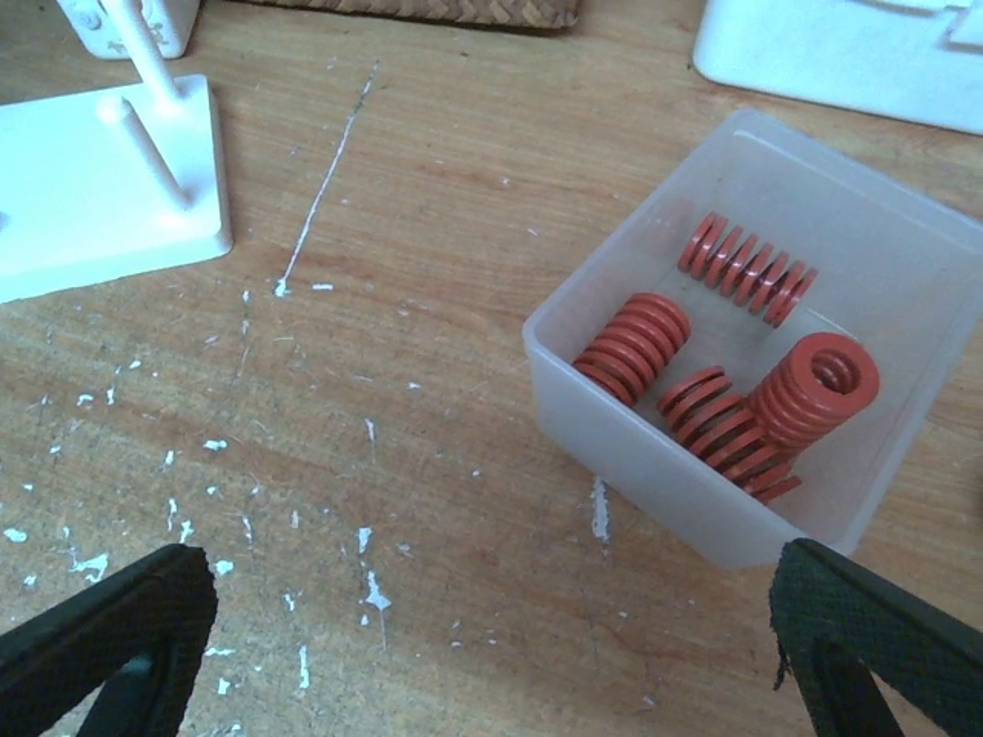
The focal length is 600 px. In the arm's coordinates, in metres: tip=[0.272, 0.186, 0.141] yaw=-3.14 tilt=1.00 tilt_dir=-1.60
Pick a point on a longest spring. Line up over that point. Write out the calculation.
Longest spring: pixel (711, 421)
Where the gripper would land: (484, 647)
Gap right in the image ≈ 0.083 m
Gap up in the image ≈ 0.075 m
Image right, in the arm's axes = (cos(yaw), sin(yaw)) = (cos(-3.14), sin(-3.14)) = (-1.000, -0.002)
Image up, in the arm's axes = (-sin(yaw), cos(yaw)) = (0.002, -1.000)
Move = gap right × image right + gap up × image up = 0.083 × (-1.000, -0.002) + 0.075 × (0.002, -1.000) = (-0.083, -0.075) m
New position = tip + move = (0.272, 0.186) + (-0.083, -0.075) = (0.189, 0.111) m
Length of the move = √((-0.083)² + (-0.075)²) = 0.112 m
Lined up already (within 0.02 m)? 0.112 ≥ 0.02, so no
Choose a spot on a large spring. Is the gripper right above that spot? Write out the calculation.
Large spring: pixel (753, 277)
Where the gripper would land: (484, 647)
Gap right in the image ≈ 0.112 m
Gap up in the image ≈ 0.141 m
Image right, in the arm's axes = (cos(yaw), sin(yaw)) = (cos(-3.14), sin(-3.14)) = (-1.000, -0.002)
Image up, in the arm's axes = (-sin(yaw), cos(yaw)) = (0.002, -1.000)
Move = gap right × image right + gap up × image up = 0.112 × (-1.000, -0.002) + 0.141 × (0.002, -1.000) = (-0.112, -0.141) m
New position = tip + move = (0.272, 0.186) + (-0.112, -0.141) = (0.160, 0.045) m
Length of the move = √((-0.112)² + (-0.141)²) = 0.180 m
Lined up (within 0.02 m)? 0.180 ≥ 0.02, so no
